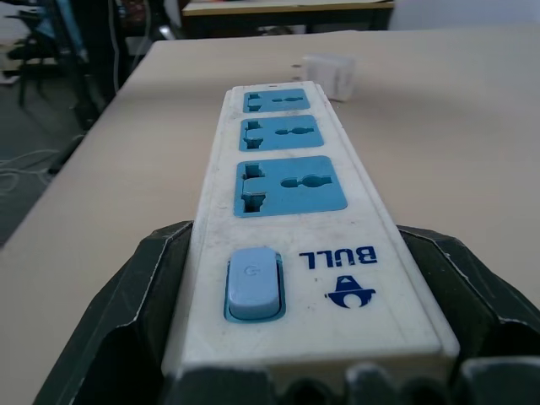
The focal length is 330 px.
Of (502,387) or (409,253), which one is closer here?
(502,387)

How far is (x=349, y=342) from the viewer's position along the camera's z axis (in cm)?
6.0

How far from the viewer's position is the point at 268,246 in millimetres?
81

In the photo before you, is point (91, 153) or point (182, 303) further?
point (91, 153)

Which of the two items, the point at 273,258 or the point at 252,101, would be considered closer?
the point at 273,258

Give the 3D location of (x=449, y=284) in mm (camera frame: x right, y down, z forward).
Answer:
(37, 17, 67)

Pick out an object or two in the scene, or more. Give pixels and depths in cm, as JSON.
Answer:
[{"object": "white charger", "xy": [330, 72], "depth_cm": 30.8}, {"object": "power strip", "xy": [291, 181], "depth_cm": 10.8}]

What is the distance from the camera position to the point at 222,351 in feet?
0.200

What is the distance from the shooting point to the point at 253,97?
175mm

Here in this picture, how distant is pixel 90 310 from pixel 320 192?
0.066 meters

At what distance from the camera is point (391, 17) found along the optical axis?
1062 mm

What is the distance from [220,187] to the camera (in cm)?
10.7

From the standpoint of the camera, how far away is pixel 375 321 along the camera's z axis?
63mm

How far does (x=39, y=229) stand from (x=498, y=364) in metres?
0.204

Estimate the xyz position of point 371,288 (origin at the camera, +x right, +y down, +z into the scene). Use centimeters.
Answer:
(2.2, 1.8, 6.8)

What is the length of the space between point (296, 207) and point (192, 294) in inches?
1.49

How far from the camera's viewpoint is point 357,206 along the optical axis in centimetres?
9.1

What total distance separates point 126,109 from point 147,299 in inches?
12.14
